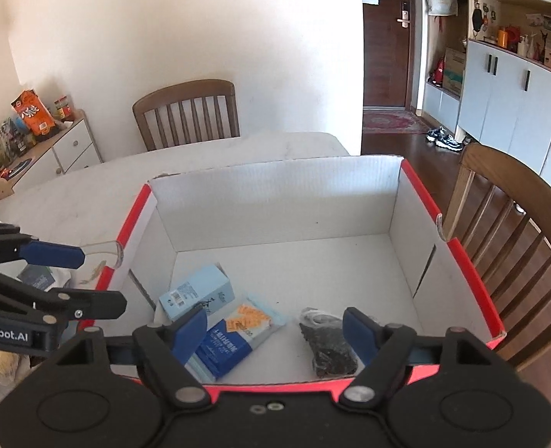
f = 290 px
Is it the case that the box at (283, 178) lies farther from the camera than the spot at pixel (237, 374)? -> yep
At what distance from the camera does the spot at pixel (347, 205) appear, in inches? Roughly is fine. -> 12
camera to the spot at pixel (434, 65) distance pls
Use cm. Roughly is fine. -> 218
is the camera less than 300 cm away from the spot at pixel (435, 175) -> yep
